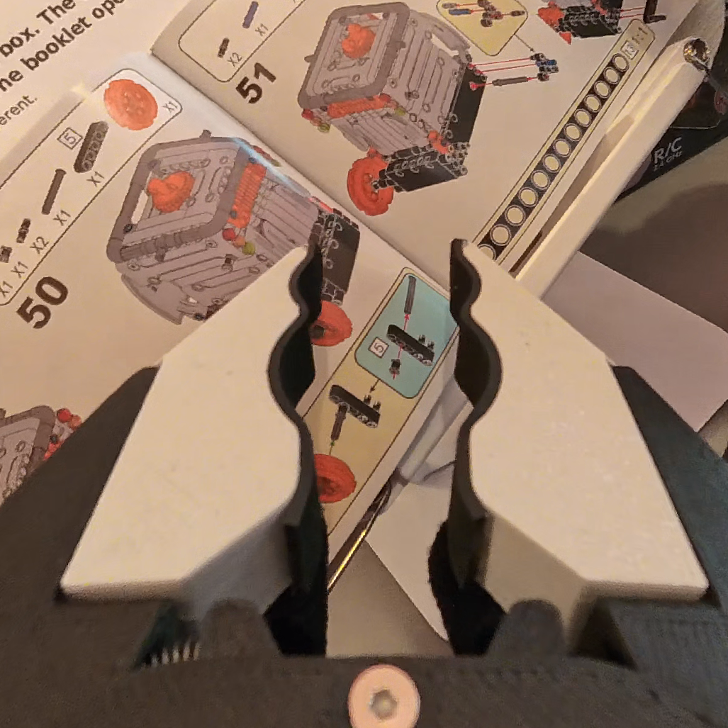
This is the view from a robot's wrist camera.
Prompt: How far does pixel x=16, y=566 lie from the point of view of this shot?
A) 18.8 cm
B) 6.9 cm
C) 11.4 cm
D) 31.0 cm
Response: B

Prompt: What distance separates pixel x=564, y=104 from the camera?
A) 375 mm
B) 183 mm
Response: B

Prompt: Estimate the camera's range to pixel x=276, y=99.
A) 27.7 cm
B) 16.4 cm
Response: B

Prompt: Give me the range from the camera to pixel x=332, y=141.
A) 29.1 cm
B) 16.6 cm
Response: B

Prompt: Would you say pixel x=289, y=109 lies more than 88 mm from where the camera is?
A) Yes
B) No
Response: A

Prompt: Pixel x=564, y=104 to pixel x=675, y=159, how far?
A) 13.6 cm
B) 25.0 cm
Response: B

